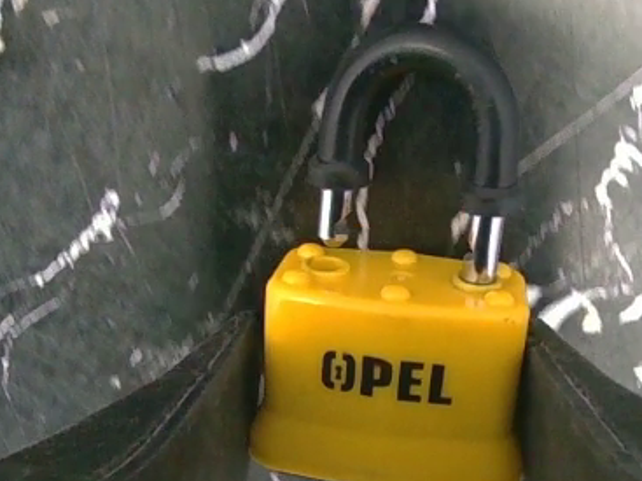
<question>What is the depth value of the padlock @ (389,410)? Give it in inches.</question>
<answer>Approximately 5 in</answer>
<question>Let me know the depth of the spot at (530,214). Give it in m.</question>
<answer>Approximately 0.14 m</answer>
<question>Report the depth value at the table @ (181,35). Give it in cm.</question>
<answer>Approximately 13 cm</answer>
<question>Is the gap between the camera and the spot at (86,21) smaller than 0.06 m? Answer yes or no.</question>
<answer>No</answer>
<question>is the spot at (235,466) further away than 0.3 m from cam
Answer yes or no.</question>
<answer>No</answer>
